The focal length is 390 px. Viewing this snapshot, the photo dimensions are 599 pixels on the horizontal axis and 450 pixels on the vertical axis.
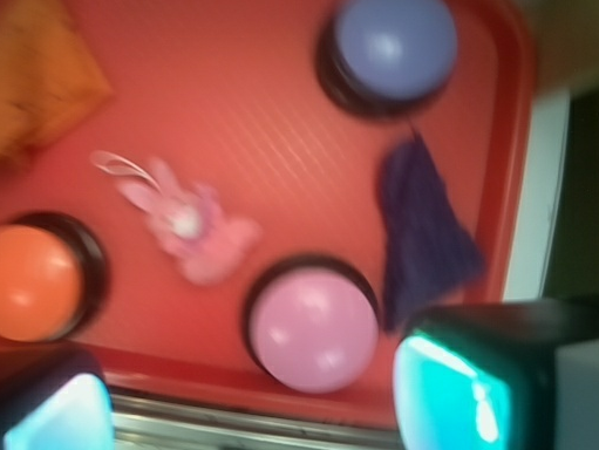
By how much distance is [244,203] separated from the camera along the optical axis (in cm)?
24.9

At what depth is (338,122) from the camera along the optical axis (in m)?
0.259

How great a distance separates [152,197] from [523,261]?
0.251m

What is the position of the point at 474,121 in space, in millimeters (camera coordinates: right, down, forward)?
(118, -70, 270)

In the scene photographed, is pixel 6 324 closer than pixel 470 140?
Yes

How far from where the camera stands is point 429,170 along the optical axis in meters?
0.261

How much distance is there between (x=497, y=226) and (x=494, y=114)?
77 millimetres

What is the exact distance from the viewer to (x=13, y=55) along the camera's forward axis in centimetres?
22.1

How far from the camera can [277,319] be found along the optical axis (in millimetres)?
225

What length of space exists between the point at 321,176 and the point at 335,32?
0.087 meters

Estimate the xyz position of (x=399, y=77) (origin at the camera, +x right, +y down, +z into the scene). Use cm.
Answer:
(5.9, -8.6, 23.2)

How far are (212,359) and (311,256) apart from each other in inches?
3.68

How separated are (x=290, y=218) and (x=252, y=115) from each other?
7.2 centimetres

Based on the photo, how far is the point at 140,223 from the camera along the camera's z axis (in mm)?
241

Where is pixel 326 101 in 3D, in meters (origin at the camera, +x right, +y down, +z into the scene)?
(0.018, -0.082, 0.258)

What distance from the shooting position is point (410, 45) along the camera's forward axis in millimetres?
232

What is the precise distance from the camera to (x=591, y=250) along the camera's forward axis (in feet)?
0.858

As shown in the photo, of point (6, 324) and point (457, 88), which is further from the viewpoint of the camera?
point (457, 88)

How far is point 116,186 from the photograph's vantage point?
24.0 cm

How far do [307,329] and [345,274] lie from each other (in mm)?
42
